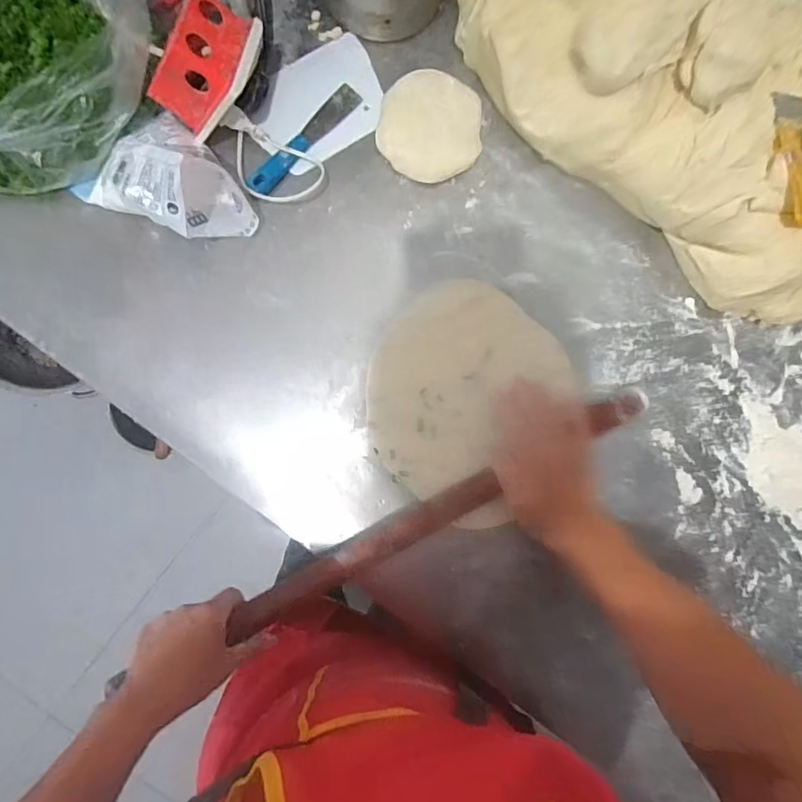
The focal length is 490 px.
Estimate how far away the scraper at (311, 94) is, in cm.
50.1
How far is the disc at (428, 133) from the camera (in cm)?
50.0
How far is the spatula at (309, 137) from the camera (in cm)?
49.1
